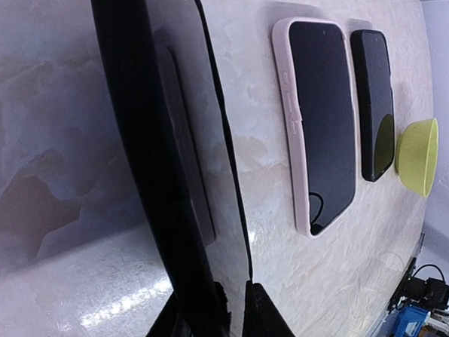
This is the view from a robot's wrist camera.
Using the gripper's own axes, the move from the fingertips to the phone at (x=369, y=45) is 0.142 metres to the right, 0.096 metres up and 0.166 metres forward.
